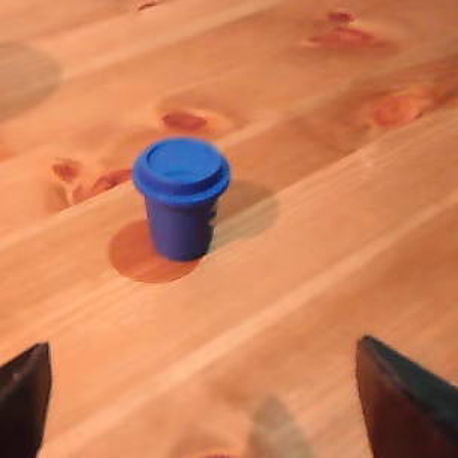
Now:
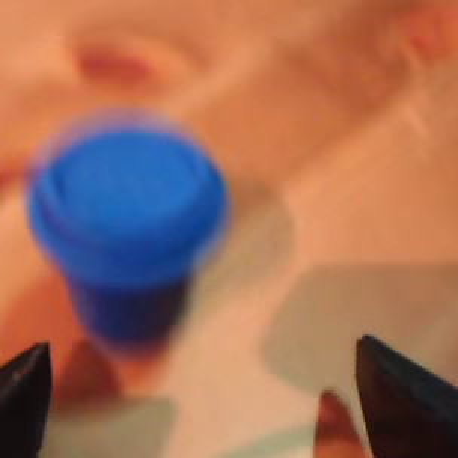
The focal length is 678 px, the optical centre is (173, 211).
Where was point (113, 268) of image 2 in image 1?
[169, 194]
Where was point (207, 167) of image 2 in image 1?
[219, 156]
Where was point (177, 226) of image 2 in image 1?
[200, 177]
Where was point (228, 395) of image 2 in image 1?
[227, 281]
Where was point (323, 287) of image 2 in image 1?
[289, 238]
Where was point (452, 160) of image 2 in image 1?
[383, 182]
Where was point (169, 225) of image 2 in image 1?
[196, 176]
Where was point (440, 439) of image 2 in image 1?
on the gripper
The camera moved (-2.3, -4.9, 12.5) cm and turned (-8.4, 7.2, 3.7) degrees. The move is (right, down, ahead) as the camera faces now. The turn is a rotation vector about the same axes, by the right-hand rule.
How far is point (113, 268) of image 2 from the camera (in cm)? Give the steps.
Same point in image 1: (169, 194)
Lens distortion: small
Without the rotation = (169, 194) rotated by (8.4, -7.2, -3.7) degrees = (78, 96)
Shift in y = 96 − 268 = -172 px
Pixels from centre = 96 − 211 = -115 px
Depth = (focal length × move down − pixels from centre × move ahead) ÷ shift = (678 × (-4.9) − (-115) × 12.5) ÷ (-172) = (-3322.2 − (-1437.5)) ÷ (-172) = -1884.7 ÷ (-172) = 11.0 cm
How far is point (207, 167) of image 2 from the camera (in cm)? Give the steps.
Same point in image 1: (219, 156)
Lens distortion: small
Without the rotation = (219, 156) rotated by (8.4, -7.2, -3.7) degrees = (127, 54)
Shift in y = 54 − 167 = -113 px
Pixels from centre = 54 − 211 = -157 px
Depth = (focal length × move down − pixels from centre × move ahead) ÷ shift = (678 × (-4.9) − (-157) × 12.5) ÷ (-113) = (-3322.2 − (-1962.5)) ÷ (-113) = -1359.7 ÷ (-113) = 12.0 cm
